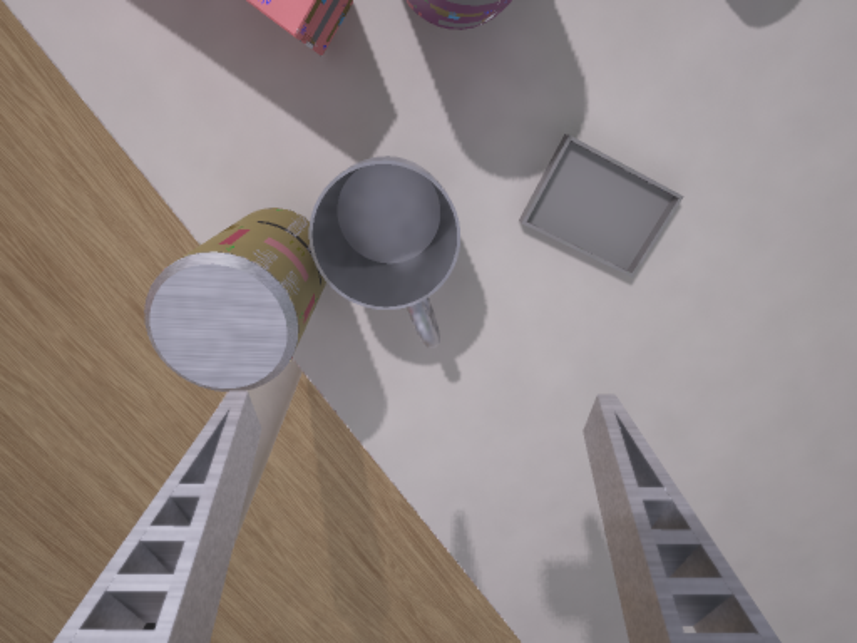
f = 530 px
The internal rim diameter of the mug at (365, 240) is 71 millimetres.
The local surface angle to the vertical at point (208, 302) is 90 degrees.
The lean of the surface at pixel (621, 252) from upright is 90 degrees.
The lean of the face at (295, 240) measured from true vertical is 0 degrees.
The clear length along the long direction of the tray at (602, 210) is 79 millimetres.
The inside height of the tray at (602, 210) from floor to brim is 8 millimetres.
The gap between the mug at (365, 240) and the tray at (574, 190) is 48 millimetres.
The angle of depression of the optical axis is 69 degrees.
